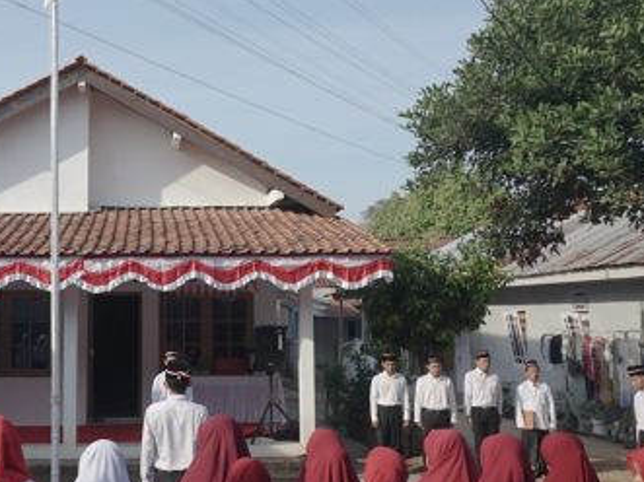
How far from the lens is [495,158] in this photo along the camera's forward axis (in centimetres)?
1193

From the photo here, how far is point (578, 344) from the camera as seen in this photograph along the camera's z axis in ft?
55.3

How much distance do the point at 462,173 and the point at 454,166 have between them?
14cm

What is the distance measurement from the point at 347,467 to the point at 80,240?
22.4 feet

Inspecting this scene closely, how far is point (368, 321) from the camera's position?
1353 cm

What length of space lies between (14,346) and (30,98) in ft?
11.6

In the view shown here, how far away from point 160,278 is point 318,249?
185 centimetres

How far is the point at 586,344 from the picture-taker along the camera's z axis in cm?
1647

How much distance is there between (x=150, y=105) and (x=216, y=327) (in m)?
3.31

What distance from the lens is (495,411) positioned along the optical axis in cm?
1186

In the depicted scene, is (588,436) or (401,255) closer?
(401,255)

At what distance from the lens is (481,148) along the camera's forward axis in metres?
12.2

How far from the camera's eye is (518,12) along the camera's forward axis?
458 inches

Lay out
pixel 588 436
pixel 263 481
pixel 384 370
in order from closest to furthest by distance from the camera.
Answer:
pixel 263 481 < pixel 384 370 < pixel 588 436

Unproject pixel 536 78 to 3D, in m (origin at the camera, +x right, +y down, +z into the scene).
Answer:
(2.36, -1.83, 10.89)

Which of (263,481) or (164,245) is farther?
(164,245)

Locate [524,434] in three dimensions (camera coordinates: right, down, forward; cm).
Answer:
(239, 232, 1190)

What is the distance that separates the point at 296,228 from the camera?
40.0ft

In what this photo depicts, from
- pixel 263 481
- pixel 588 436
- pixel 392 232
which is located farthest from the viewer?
pixel 392 232

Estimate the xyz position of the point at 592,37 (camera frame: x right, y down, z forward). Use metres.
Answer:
(2.93, -2.24, 10.75)

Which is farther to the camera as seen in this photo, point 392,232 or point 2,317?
point 392,232

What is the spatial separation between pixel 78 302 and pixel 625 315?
27.8 ft

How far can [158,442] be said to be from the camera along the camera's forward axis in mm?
6999
